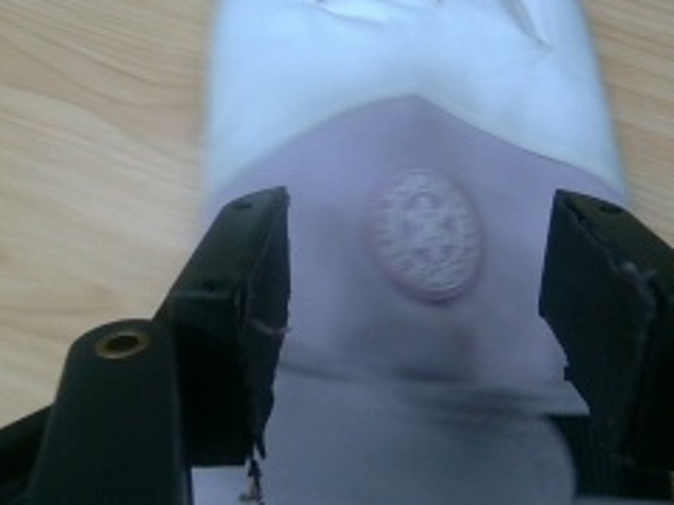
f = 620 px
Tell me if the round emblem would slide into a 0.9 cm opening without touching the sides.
Nope.

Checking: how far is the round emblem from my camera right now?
11.1 cm.

